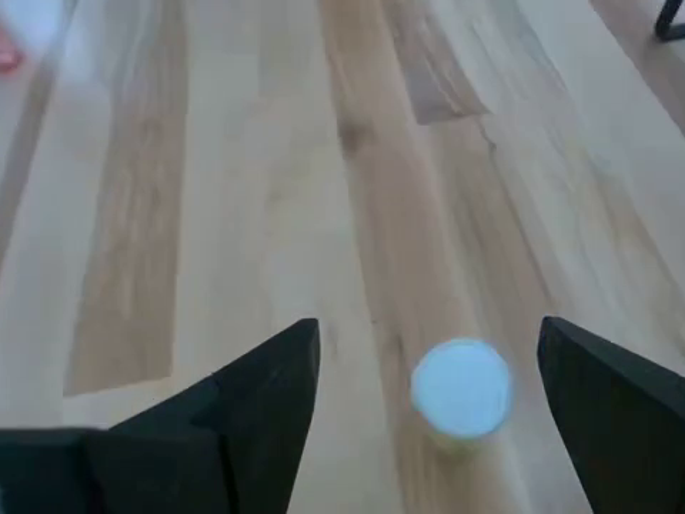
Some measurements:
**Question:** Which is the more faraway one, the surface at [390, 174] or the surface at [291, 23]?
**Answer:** surface at [291, 23]

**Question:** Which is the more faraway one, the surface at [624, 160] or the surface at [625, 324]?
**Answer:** surface at [624, 160]

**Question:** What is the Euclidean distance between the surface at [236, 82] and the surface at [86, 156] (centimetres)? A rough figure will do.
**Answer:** 10

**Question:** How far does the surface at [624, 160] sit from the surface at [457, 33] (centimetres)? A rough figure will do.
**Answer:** 13

